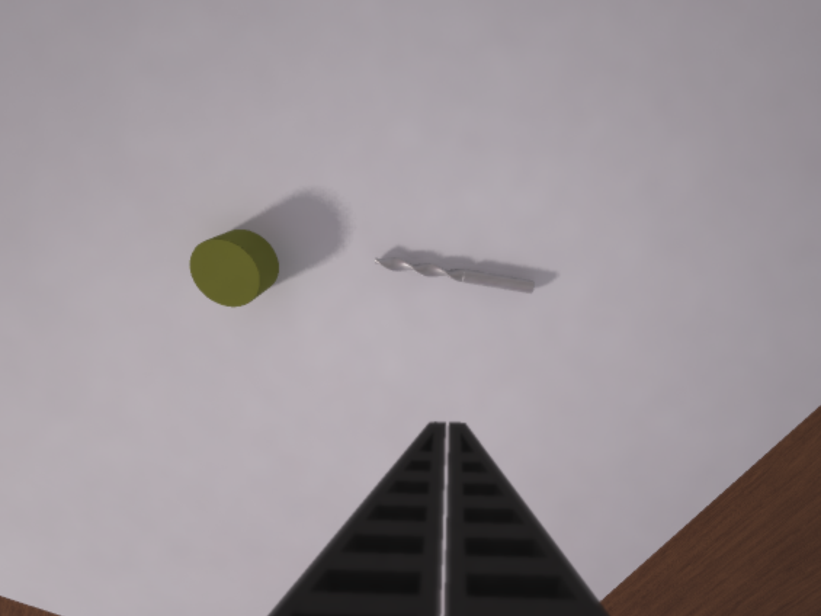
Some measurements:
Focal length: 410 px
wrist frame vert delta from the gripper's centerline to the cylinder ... Up: 0.018 meters
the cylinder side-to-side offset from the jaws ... Left: 0.107 meters
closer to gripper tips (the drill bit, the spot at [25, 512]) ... The drill bit
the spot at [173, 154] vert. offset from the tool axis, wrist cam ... Up: 0.070 meters
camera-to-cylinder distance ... 0.206 meters
